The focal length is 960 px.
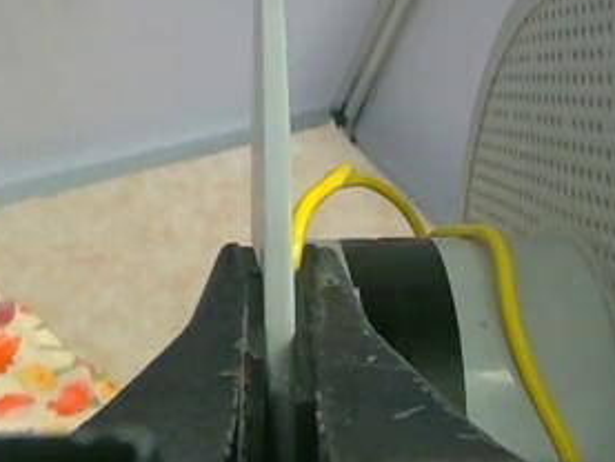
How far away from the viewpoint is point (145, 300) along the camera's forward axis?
0.815 meters

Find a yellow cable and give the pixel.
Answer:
(507,320)

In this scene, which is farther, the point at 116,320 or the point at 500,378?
the point at 116,320

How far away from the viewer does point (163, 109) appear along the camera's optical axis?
0.943 m

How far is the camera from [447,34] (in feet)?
3.353

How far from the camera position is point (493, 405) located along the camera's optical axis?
0.555 feet

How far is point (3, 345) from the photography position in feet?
2.366

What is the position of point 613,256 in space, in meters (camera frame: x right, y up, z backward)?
(0.052, -0.004, -0.164)

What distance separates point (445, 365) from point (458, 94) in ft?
2.919

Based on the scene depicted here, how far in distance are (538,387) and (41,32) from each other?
68.4 centimetres

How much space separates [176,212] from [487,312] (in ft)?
2.438

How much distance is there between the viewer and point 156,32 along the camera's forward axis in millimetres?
860

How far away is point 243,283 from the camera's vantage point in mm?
123

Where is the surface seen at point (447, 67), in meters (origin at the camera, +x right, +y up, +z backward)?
(0.151, 0.178, -1.035)

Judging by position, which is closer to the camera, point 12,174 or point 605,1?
point 605,1

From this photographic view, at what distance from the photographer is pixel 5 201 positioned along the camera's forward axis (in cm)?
84.3

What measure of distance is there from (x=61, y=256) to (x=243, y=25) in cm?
29.0
